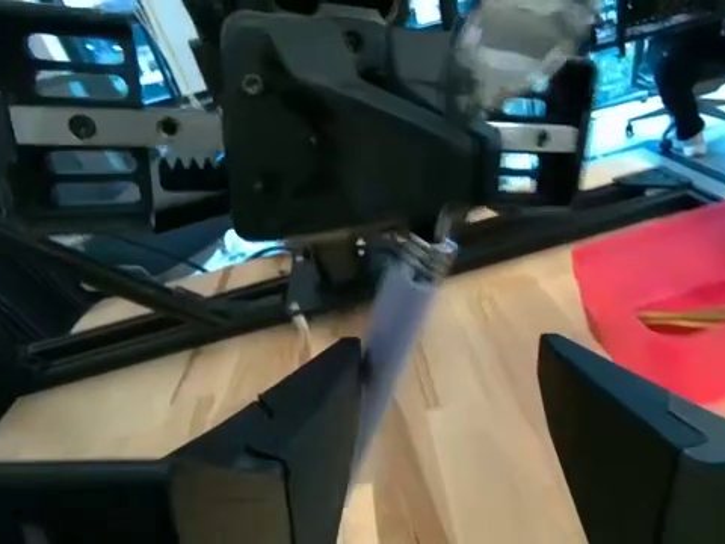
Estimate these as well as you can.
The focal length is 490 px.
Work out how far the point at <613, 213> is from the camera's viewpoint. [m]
0.494

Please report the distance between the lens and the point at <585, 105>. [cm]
16.6

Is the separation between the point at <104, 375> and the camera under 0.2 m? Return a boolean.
False

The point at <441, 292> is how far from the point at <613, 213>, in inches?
8.0

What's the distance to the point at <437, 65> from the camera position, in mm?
133

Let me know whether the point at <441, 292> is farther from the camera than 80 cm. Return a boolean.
False

